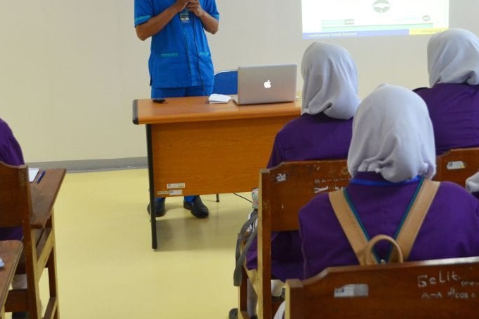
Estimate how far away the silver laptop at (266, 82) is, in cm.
321.3
